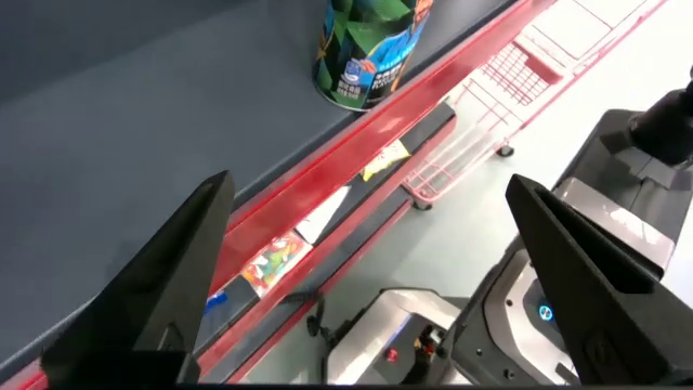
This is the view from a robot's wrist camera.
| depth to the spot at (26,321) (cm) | 17 |
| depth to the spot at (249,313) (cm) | 58 |
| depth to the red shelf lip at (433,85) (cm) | 33 |
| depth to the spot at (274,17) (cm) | 30 |
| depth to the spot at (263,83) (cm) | 27 |
